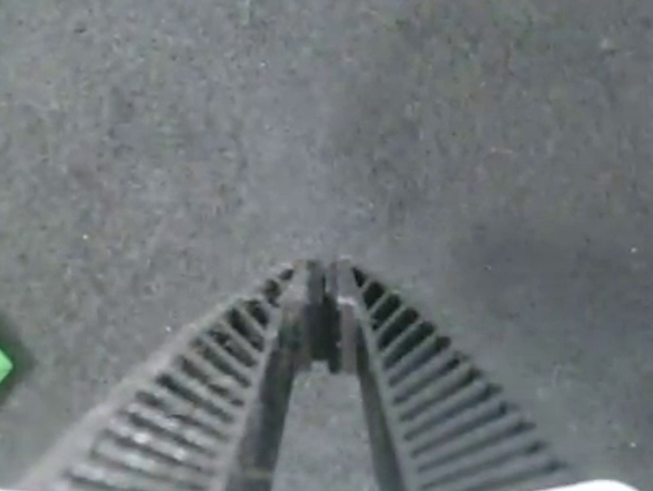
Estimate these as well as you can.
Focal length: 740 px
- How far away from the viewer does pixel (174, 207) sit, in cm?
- ~16 cm.
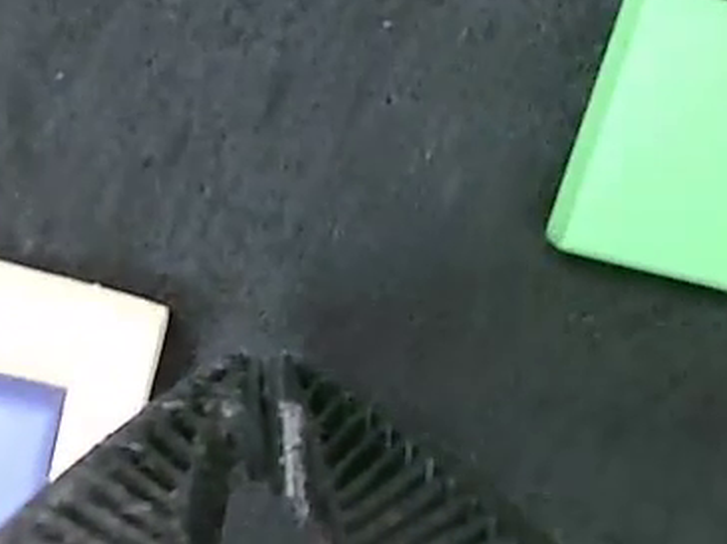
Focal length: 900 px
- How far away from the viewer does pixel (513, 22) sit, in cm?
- ~12 cm.
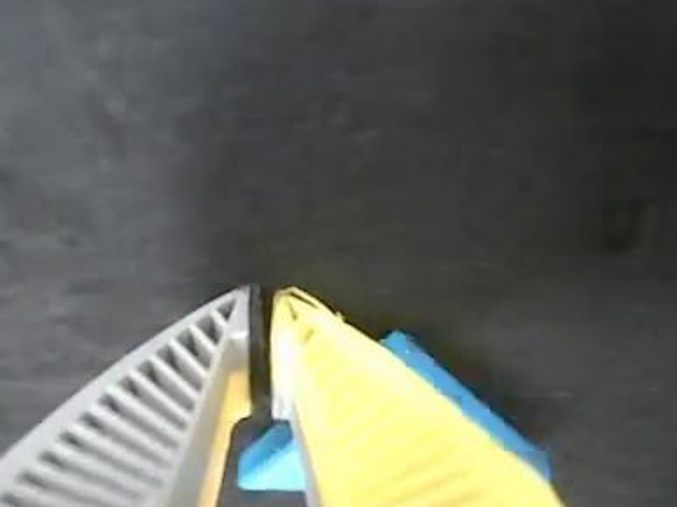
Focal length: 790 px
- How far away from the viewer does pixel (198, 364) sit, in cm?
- ~11 cm.
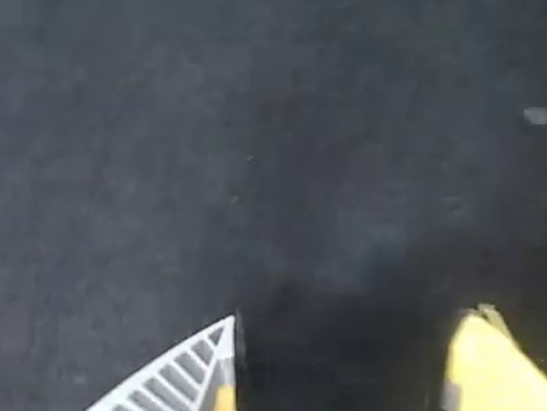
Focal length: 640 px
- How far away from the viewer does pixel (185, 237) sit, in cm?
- ~12 cm.
